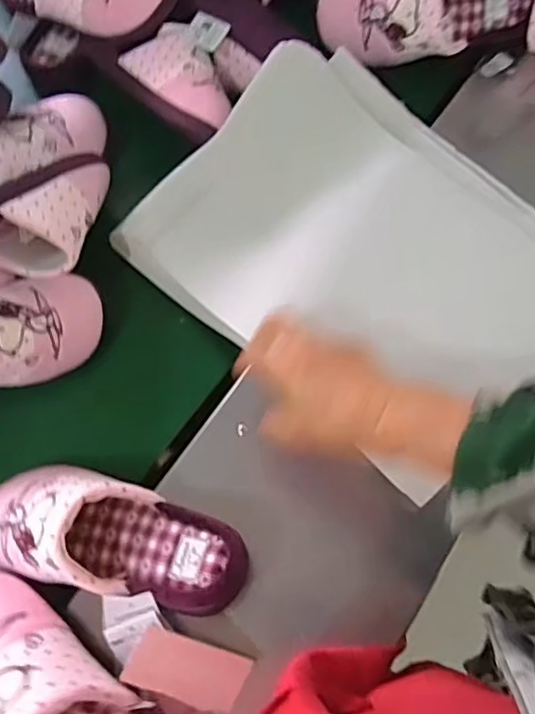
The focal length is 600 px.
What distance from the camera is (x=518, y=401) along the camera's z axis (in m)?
0.346

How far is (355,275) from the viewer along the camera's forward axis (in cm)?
55.3

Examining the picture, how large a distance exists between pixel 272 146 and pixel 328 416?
1.038 ft

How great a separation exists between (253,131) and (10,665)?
1.635ft

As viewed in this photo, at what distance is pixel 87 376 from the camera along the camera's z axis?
59.9 cm

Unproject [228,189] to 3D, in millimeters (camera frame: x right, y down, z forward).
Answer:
(-39, -165, 594)

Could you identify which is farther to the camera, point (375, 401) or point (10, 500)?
point (10, 500)

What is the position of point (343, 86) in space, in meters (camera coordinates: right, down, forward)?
(0.076, -0.272, 0.612)

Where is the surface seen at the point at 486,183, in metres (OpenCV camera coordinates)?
(0.218, -0.173, 0.609)

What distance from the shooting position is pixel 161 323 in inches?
24.23

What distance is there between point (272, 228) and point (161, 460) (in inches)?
9.77

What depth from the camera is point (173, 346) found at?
60.6 cm

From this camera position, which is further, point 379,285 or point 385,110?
point 385,110

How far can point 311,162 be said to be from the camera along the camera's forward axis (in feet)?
1.923

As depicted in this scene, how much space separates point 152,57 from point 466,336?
43.0 cm

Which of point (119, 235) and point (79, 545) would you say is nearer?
point (79, 545)

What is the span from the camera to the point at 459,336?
1.645ft

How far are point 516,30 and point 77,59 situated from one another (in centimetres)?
50.2

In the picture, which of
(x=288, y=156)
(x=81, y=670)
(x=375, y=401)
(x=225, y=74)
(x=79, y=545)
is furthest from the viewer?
(x=225, y=74)

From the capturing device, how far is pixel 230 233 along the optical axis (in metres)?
0.595

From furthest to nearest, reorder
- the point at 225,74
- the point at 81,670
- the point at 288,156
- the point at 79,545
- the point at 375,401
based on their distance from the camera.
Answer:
the point at 225,74 → the point at 288,156 → the point at 79,545 → the point at 81,670 → the point at 375,401

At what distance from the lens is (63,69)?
71.1 centimetres

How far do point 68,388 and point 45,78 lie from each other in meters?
0.394
